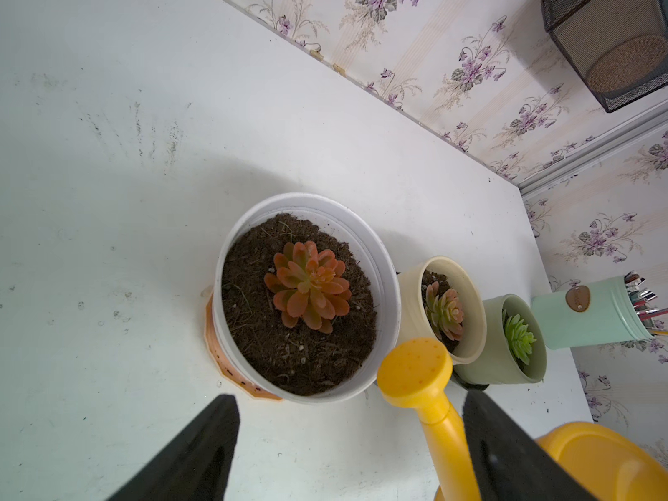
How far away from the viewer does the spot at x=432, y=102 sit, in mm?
592 mm.

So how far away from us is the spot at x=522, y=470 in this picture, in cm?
6.2 cm.

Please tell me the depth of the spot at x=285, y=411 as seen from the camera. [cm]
26.2 cm.

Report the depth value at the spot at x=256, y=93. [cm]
37.5 cm.

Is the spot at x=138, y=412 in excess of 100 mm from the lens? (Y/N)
Y.

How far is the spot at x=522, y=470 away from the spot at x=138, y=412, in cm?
24.5 cm.

